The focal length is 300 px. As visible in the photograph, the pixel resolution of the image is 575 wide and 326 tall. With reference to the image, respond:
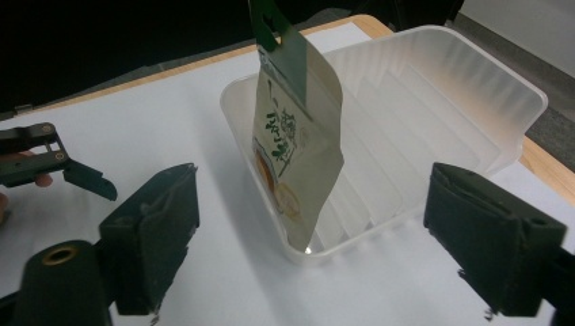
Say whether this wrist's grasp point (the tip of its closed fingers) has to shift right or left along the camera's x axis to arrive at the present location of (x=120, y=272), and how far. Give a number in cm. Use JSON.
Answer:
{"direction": "left", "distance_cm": 4.5}

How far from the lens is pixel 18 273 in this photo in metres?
0.241

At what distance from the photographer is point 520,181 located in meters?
0.288

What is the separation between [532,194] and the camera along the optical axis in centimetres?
27.9

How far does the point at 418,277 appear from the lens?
23.7 cm

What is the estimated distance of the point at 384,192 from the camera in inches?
10.50

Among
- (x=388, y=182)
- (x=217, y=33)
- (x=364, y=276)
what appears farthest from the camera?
(x=217, y=33)

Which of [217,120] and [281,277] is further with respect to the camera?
[217,120]

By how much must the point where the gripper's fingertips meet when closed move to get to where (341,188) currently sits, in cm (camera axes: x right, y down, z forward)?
(4.2, 1.8, 16.8)

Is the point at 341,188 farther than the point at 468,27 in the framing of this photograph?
No

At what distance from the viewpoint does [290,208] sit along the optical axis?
0.201 meters

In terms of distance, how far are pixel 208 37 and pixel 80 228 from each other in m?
1.227

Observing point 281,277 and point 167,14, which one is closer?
point 281,277

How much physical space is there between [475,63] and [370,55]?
93 millimetres

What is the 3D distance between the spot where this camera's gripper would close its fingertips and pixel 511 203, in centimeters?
6.2

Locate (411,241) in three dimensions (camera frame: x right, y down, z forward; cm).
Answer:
(10.8, 6.8, 25.4)

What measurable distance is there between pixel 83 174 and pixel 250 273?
0.483ft

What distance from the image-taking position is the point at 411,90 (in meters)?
0.298

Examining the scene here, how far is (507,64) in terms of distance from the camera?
141.0 cm

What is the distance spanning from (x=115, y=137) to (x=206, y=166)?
11.3 centimetres

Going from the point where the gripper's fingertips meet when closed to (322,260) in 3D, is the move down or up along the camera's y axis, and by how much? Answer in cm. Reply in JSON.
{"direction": "down", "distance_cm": 7.0}

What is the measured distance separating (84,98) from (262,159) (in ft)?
0.956

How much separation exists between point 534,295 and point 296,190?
0.132m

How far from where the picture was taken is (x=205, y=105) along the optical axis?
0.351m

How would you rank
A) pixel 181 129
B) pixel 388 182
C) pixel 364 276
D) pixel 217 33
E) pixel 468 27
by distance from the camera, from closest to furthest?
pixel 364 276 → pixel 388 182 → pixel 181 129 → pixel 217 33 → pixel 468 27

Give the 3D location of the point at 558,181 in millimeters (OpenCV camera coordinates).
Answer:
(286, 20, 309)

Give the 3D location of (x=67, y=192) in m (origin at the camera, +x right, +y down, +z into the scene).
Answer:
(-0.213, 0.029, 0.283)
